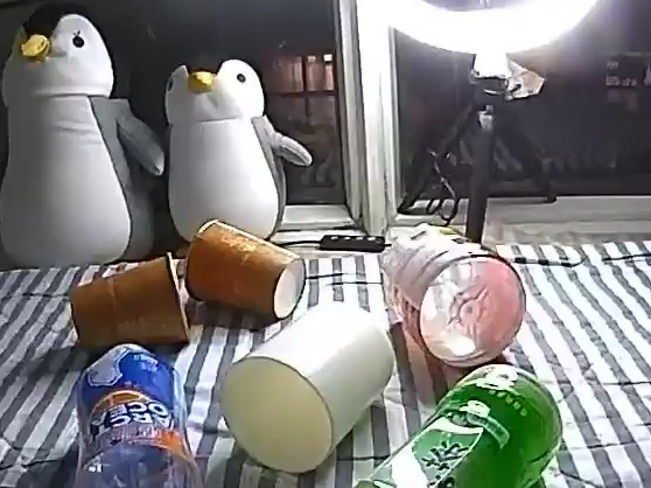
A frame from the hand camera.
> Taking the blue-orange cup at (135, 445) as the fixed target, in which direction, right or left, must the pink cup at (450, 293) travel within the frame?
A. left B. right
A.
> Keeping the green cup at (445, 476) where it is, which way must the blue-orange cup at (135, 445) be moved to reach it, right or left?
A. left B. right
B.
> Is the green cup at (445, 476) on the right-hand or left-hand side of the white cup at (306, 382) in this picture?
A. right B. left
A.
